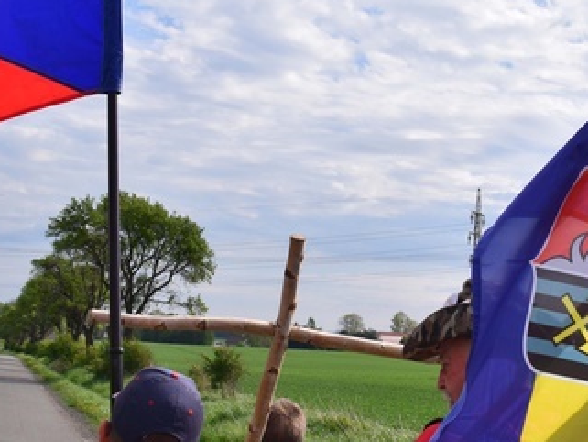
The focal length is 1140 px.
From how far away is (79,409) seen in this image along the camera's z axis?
28564mm

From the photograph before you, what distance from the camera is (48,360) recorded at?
224 feet

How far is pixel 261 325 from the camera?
4382 millimetres

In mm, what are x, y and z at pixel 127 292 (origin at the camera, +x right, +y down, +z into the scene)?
(-10233, 4383, 71031)

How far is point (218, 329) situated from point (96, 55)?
115 centimetres

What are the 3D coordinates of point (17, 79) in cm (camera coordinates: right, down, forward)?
(-107, -55, 447)

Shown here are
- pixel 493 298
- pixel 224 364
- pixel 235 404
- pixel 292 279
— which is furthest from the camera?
pixel 224 364

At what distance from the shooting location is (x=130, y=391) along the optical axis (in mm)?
2733

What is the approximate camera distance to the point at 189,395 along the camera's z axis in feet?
9.09

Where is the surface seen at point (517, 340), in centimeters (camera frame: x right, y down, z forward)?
(64, 34, 326)

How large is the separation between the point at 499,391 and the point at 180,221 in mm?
72355

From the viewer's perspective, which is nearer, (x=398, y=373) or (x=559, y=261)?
(x=559, y=261)

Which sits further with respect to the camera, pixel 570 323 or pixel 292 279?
pixel 292 279

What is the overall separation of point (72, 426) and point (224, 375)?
31.0 feet

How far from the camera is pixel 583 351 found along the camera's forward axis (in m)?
3.28

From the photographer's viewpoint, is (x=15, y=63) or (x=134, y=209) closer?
(x=15, y=63)

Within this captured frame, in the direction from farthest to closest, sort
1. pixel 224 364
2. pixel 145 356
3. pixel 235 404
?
pixel 145 356 → pixel 224 364 → pixel 235 404

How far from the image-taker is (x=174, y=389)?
2.75m

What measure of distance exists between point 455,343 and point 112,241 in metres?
1.25

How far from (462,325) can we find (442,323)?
0.28 ft

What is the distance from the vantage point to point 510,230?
3.38 metres

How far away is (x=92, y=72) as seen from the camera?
4.43m

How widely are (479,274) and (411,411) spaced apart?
93.1ft
